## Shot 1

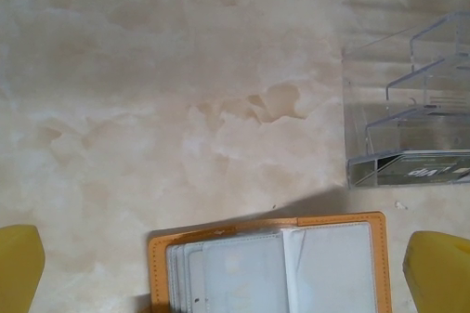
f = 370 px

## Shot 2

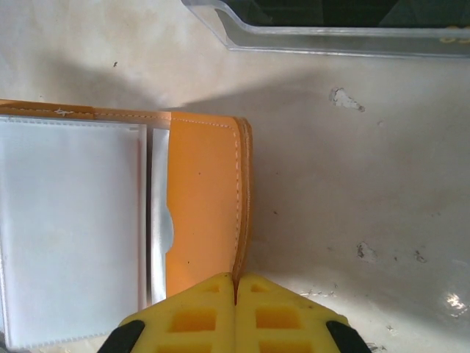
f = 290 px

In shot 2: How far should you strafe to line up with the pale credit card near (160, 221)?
0.034 metres to the left
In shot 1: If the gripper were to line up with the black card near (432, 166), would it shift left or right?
Right
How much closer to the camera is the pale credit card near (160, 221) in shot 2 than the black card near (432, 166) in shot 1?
0.120 metres
